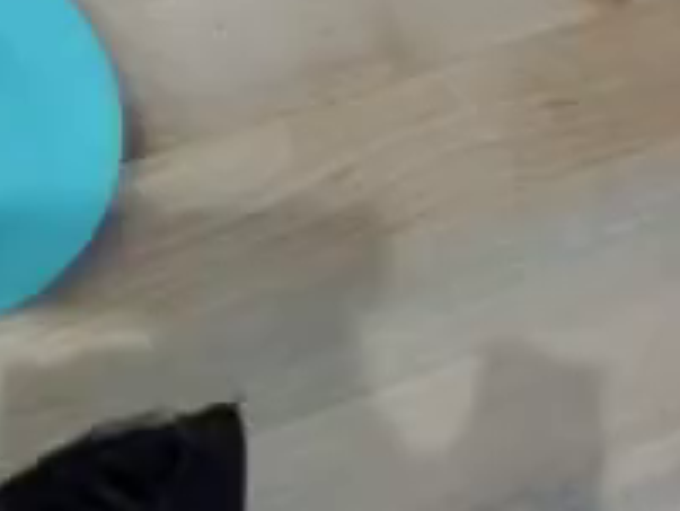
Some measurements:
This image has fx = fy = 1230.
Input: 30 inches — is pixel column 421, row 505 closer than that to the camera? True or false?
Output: True
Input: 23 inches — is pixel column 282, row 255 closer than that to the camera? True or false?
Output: True
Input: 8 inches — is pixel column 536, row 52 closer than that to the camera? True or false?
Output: False
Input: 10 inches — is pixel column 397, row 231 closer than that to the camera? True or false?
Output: False
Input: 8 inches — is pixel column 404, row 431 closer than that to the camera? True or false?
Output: False
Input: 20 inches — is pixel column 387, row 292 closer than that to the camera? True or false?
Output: True
